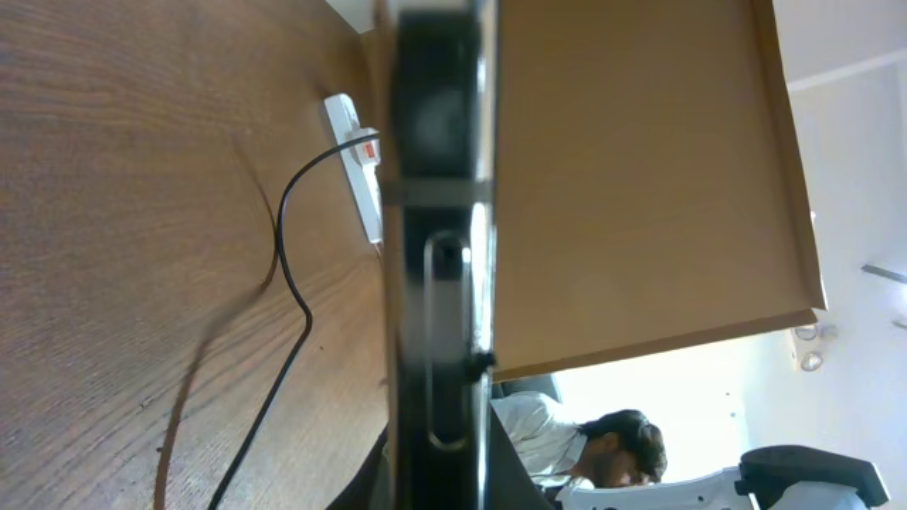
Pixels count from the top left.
What's the fingertip-to-target distance if the target is the phone @ (440, 33)? -> My estimate: 2.9 in.
